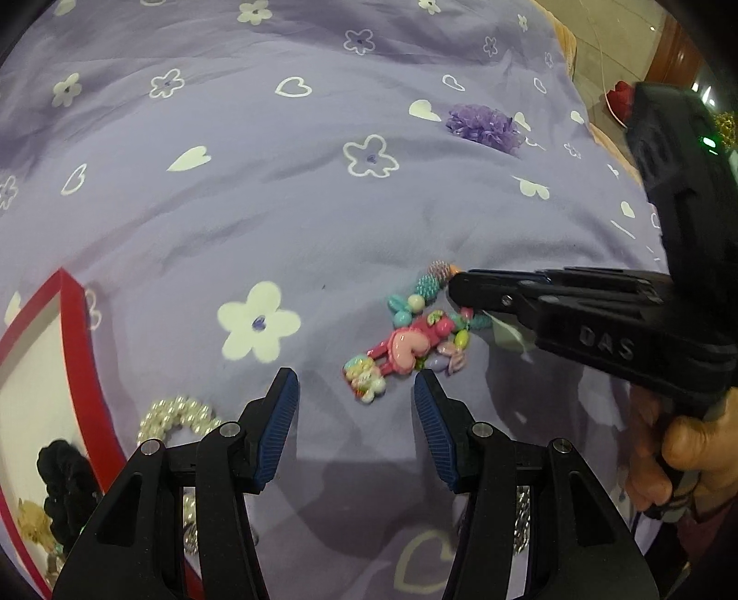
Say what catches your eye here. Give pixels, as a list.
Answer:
- colourful bead bracelet (406, 341)
- black scrunchie (64, 475)
- shallow red-rimmed box (80, 323)

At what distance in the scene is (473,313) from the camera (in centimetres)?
14.8

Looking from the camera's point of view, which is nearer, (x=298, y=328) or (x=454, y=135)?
(x=298, y=328)

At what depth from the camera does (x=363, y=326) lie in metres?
0.141

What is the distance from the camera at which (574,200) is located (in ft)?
0.649

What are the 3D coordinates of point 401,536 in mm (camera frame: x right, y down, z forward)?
(20, 105, 96)

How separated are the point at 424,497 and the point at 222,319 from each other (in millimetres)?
133

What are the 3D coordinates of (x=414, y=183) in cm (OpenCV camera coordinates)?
(4.2, -8.7, 19.0)

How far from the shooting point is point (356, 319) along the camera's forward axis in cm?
14.2

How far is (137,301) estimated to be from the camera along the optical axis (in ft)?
0.444

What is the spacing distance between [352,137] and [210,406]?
20.8cm

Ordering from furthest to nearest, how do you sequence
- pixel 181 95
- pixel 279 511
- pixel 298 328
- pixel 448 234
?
pixel 181 95, pixel 448 234, pixel 298 328, pixel 279 511

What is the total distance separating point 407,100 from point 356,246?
22.8 cm

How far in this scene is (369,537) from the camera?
0.096 meters

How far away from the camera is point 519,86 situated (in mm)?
333

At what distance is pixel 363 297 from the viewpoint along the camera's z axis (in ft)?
0.483
